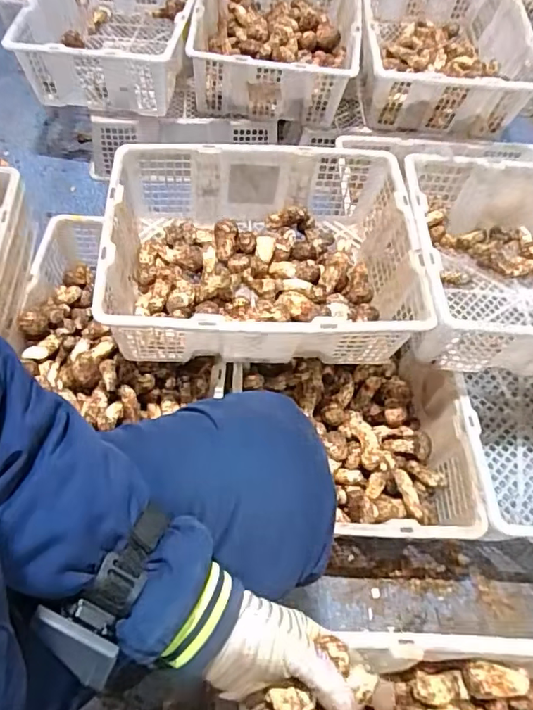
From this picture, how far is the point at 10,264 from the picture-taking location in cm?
82.6

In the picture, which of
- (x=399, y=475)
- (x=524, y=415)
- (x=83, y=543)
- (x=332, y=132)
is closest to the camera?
(x=83, y=543)

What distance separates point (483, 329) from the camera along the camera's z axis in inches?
30.10

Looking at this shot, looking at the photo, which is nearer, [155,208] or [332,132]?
[155,208]

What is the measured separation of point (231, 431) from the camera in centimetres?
50.3

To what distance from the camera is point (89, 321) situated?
95.5 cm

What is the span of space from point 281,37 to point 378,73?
0.827 feet

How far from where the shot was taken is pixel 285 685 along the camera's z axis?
444 millimetres

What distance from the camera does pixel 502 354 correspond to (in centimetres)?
85.6

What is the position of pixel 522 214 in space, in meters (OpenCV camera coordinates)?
(0.479, -0.269, 1.033)

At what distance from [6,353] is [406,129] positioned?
1.102 metres

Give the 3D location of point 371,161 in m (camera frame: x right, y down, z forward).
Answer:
(0.184, -0.343, 0.934)

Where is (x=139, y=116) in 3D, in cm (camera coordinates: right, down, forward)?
(-29.0, -54.6, 116.0)

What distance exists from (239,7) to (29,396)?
118.7 centimetres

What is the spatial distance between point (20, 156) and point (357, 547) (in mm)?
1169

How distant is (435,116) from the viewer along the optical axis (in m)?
1.180

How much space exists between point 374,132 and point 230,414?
36.96 inches

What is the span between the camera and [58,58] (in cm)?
103.2

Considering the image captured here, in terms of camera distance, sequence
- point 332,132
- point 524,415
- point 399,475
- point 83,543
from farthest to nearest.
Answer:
point 332,132, point 524,415, point 399,475, point 83,543

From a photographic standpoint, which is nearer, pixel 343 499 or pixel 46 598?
pixel 46 598

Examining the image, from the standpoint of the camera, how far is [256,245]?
93.9 centimetres

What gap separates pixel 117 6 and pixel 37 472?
1.461m

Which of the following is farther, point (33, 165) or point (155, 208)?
point (33, 165)
